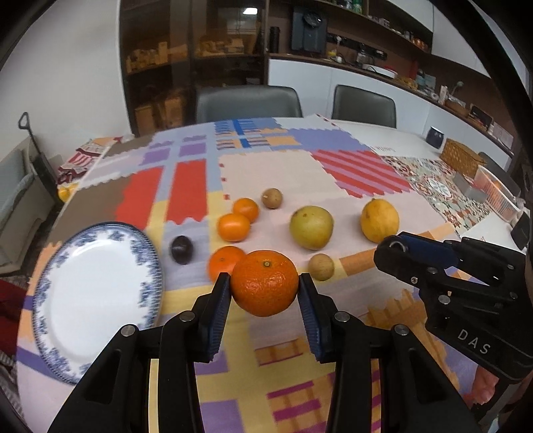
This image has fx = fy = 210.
(1) Identify the one closer to the camera: the blue-rimmed white plate or the orange at (263, 281). Use a full sentence.
Solution: Weighing the blue-rimmed white plate against the orange at (263, 281) for camera distance, the nearer is the orange.
(2) Teleop here, how wide is the orange at (263, 281) so I can set the jaws? Use a full sentence.
Solution: The span of the orange at (263, 281) from edge to edge is 38 millimeters.
